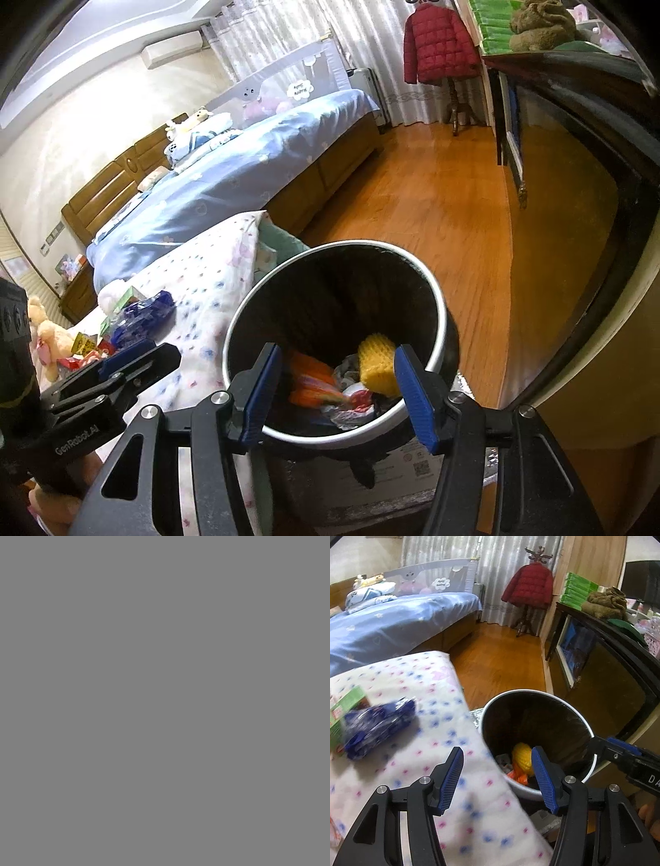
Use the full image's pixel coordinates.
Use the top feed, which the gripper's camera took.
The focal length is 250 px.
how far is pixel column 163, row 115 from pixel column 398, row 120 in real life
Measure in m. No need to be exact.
The distance is about 2.19 meters.
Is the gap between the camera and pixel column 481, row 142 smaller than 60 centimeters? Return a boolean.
False
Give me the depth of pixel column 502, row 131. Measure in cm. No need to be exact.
Pixel column 502, row 131 sits about 71 centimeters away.
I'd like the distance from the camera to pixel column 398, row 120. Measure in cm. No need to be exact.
187 centimeters, roughly.
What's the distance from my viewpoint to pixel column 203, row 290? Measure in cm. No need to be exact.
It's roughly 25 centimeters from the lens.
